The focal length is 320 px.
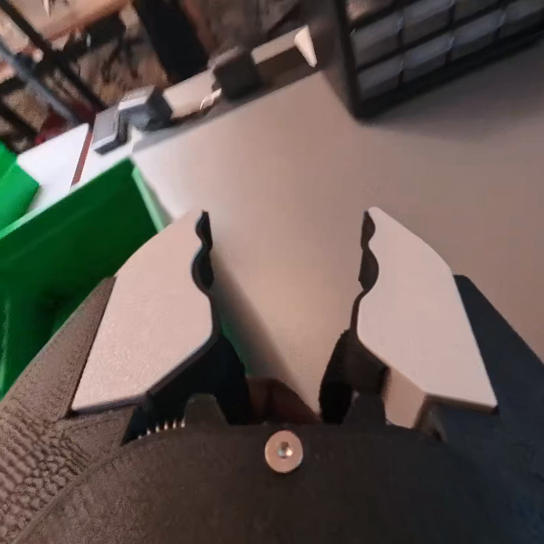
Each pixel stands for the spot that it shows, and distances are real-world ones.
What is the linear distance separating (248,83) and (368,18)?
0.267 m

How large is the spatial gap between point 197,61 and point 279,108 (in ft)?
6.060

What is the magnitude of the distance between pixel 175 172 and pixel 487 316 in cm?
47.6

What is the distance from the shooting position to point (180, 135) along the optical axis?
524mm

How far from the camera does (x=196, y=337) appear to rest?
0.249 ft

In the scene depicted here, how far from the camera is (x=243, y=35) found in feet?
7.752

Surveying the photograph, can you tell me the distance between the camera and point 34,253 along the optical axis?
36.6 centimetres

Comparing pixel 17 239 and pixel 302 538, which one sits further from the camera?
pixel 17 239

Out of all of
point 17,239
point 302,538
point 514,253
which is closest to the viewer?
point 302,538

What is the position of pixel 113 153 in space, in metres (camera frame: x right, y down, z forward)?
(-0.287, -0.222, 0.571)

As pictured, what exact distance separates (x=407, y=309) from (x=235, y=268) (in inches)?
10.89

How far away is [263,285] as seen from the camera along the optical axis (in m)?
0.323

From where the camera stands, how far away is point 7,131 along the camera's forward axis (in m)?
2.094

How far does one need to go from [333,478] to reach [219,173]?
43.1cm

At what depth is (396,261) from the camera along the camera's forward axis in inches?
3.68

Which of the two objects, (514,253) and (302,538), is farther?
(514,253)

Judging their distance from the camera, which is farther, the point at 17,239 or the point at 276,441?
the point at 17,239

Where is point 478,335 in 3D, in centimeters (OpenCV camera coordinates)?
(4.7, 1.4, 7.2)

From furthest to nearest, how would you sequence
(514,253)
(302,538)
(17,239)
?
(17,239)
(514,253)
(302,538)

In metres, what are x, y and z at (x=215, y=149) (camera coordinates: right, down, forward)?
(-0.085, -0.192, 0.470)

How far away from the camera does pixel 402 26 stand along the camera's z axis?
0.297 metres

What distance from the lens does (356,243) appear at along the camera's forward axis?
30.6 cm
